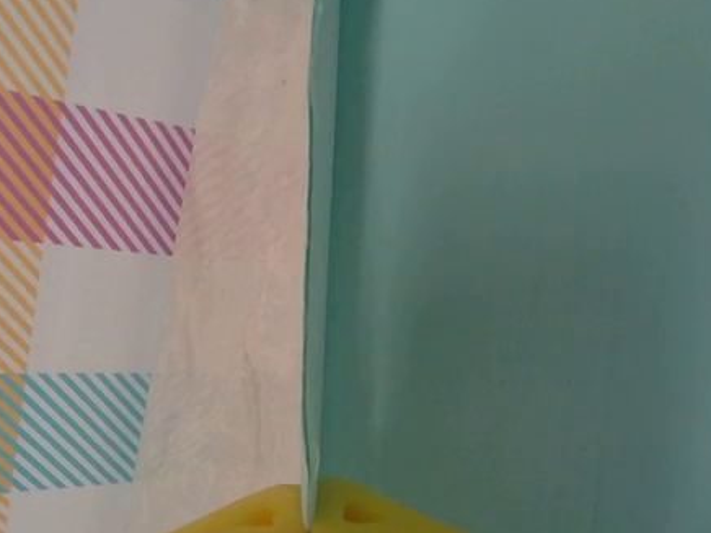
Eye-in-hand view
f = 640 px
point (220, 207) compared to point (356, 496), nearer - Point (356, 496)
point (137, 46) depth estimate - 39 centimeters
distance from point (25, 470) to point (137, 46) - 29 centimeters
